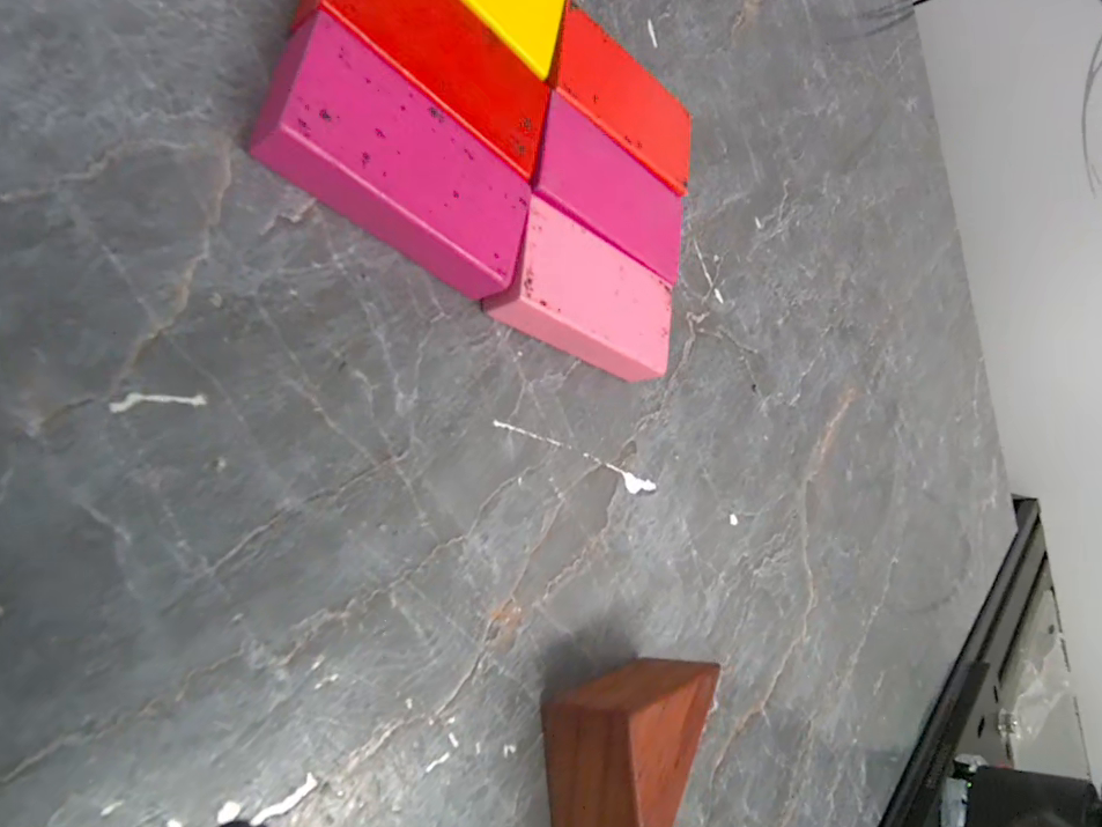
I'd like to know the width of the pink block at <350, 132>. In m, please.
0.031 m
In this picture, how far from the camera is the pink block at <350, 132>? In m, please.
0.158 m
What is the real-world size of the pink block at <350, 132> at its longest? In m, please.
0.061 m
